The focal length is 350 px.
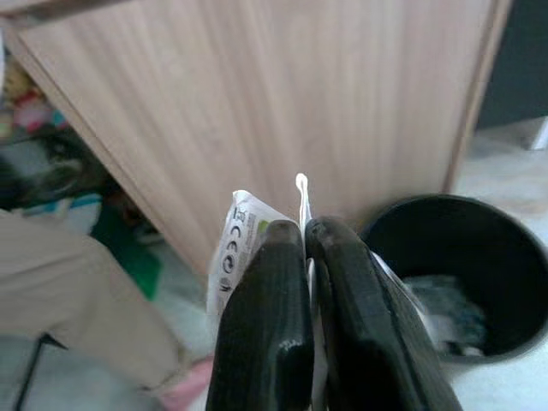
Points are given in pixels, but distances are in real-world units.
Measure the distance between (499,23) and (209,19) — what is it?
0.38 m

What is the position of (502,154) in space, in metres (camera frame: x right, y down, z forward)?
(0.683, -0.147, 1.032)

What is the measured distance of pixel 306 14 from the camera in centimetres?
41.2

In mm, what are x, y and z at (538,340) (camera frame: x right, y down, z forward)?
(330, 174, 429)

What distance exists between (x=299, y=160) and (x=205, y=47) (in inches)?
9.04

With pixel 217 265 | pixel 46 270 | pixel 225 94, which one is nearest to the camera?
pixel 217 265

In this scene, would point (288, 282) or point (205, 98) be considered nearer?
point (288, 282)

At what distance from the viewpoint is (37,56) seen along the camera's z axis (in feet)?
1.32

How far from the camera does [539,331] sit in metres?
0.45

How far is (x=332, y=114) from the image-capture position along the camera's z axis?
51.8cm

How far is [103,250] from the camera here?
45.8cm

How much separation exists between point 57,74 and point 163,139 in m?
0.15

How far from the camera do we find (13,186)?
866 millimetres

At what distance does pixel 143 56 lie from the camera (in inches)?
16.53

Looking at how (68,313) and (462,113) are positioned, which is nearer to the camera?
(68,313)

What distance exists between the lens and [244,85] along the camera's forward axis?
46.6 cm

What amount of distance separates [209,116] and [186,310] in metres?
0.58

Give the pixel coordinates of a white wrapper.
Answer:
(240,243)
